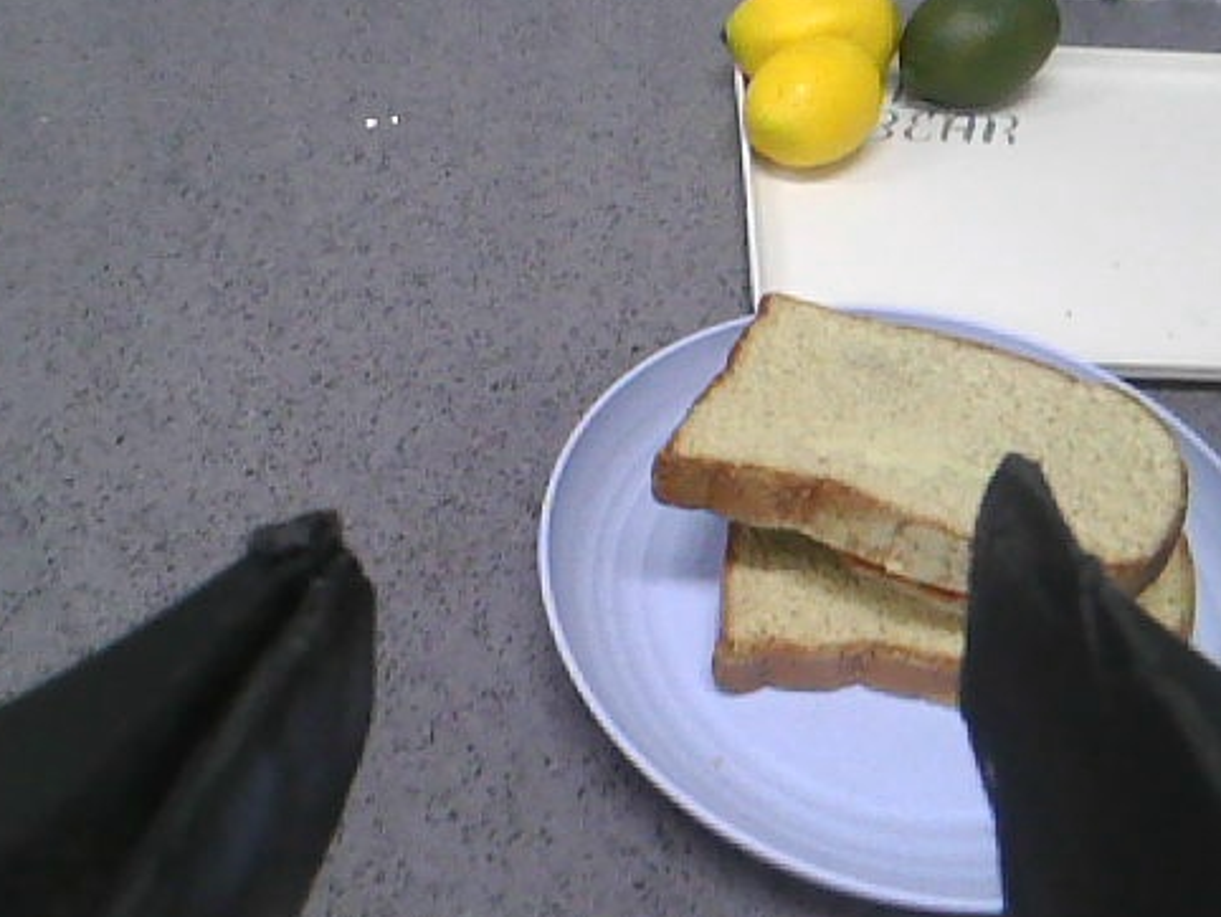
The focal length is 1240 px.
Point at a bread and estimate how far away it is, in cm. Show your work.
Position in the image: (854, 431)
Opposite edges: (705, 390), (1176, 531)
Size in pixels = √((1176 − 705)² + (531 − 390)²) = 492 px
Real size ≈ 14.1 cm
Depth = focal length × real size ÷ size in pixels = 1240 × 14.1 ÷ 492 = 35.5 cm
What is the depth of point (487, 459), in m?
0.432
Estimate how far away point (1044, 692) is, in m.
0.098
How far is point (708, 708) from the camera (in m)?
0.357
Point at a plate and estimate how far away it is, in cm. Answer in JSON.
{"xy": [849, 786], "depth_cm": 34.5}
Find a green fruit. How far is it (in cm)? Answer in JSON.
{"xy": [984, 31], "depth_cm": 60.3}
